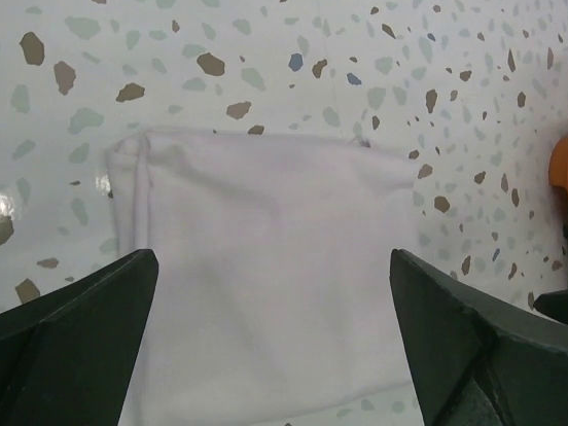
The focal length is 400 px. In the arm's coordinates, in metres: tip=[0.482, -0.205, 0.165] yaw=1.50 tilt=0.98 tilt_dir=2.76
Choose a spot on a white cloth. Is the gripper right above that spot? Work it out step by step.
White cloth: at (272, 233)
Spot straight below the gripper: (191, 238)
Error right in the image ≈ 0.062 m
Error up in the image ≈ 0.002 m
Image right, in the arm's axes = (cos(yaw), sin(yaw)) = (cos(1.50), sin(1.50)) = (0.071, 0.997)
Image up, in the arm's axes = (-sin(yaw), cos(yaw)) = (-0.997, 0.071)
Move = error right × image right + error up × image up = 0.062 × (0.071, 0.997) + 0.002 × (-0.997, 0.071) = (0.002, 0.062) m
Goal = tip + move = (0.482, -0.205) + (0.002, 0.062) = (0.484, -0.143) m
Length of the move = √(0.002² + 0.062²) = 0.062 m
Lined up (within 0.02 m)? 0.062 ≥ 0.02, so no
